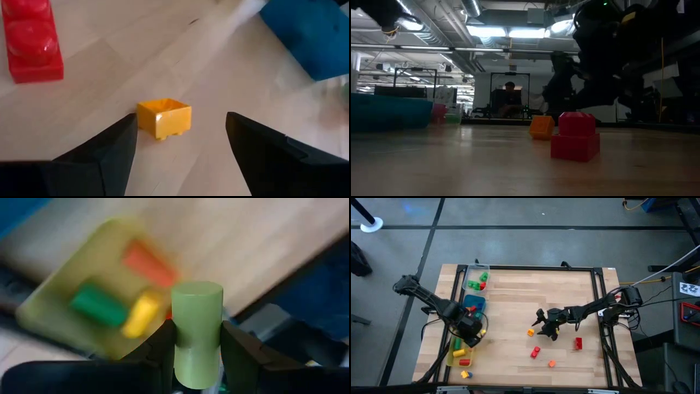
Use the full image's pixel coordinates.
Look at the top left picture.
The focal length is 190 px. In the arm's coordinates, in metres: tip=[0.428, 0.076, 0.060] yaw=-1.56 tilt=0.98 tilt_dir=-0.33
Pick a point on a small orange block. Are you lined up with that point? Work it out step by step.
Small orange block: at (163, 118)
Where the gripper would land if lowered vertically: (154, 137)
Error right in the image ~ 0.004 m
Error up in the image ~ 0.013 m
Image right, in the arm's axes = (cos(yaw), sin(yaw)) = (cos(-1.56), sin(-1.56)) = (0.011, -1.000)
Image up, in the arm's axes = (-sin(yaw), cos(yaw)) = (1.000, 0.011)
Move = error right * image right + error up * image up = 0.004 * (0.011, -1.000) + 0.013 * (1.000, 0.011) = (0.013, -0.004) m
Goal = tip + move = (0.428, 0.076) + (0.013, -0.004) = (0.441, 0.072) m
Distance to move = sqrt(0.013**2 + (-0.004)**2) = 0.014 m
Lined up (within 0.02 m)? 0.014 < 0.02, so yes
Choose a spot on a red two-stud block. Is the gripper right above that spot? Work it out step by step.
Red two-stud block: at (30, 36)
Where the gripper would land if lowered vertically: (154, 137)
Error right in the image ~ -0.090 m
Error up in the image ~ 0.050 m
Image right, in the arm's axes = (cos(yaw), sin(yaw)) = (cos(-1.56), sin(-1.56)) = (0.011, -1.000)
Image up, in the arm's axes = (-sin(yaw), cos(yaw)) = (1.000, 0.011)
Move = error right * image right + error up * image up = -0.090 * (0.011, -1.000) + 0.050 * (1.000, 0.011) = (0.049, 0.091) m
Goal = tip + move = (0.428, 0.076) + (0.049, 0.091) = (0.477, 0.167) m
Distance to move = sqrt(0.049**2 + 0.091**2) = 0.103 m
Lined up (within 0.02 m)? 0.103 >= 0.02, so no
